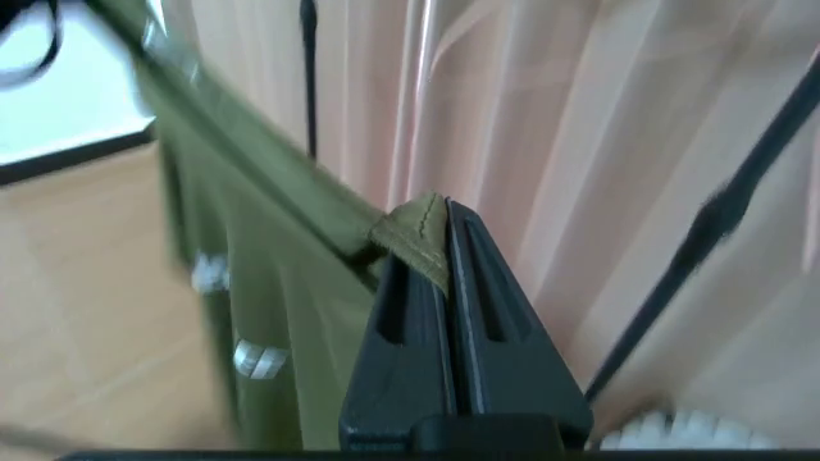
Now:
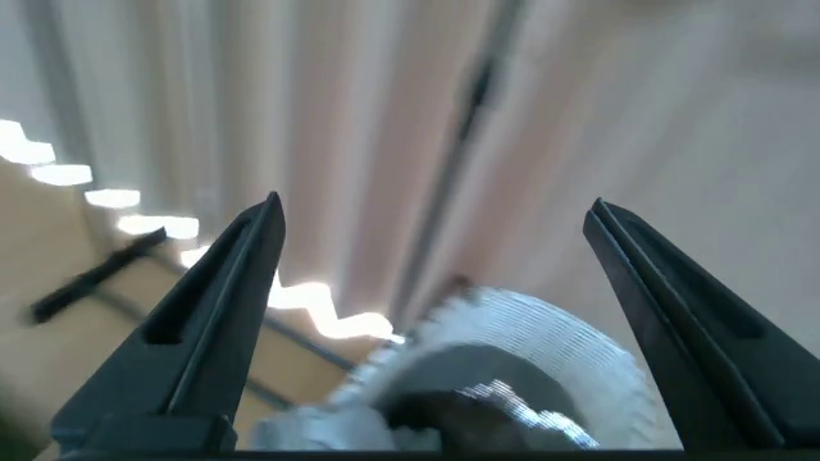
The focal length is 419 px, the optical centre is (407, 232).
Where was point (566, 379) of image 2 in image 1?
out of view
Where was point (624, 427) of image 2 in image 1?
out of view
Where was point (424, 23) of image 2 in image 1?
[638, 121]
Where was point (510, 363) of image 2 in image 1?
out of view
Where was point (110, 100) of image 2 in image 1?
[337, 166]
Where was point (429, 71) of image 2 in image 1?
[638, 166]
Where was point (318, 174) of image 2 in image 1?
[503, 250]
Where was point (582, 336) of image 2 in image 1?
out of view
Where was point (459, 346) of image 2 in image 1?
out of view
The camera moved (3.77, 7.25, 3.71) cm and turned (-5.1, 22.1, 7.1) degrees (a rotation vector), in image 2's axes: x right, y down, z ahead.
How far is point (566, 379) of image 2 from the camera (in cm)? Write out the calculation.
Same point in image 1: out of view, so can't triangulate
Depth by eye ≈ 74.7 cm
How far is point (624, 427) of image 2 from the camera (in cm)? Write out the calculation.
Same point in image 1: out of view, so can't triangulate
Depth by eye ≈ 62.8 cm
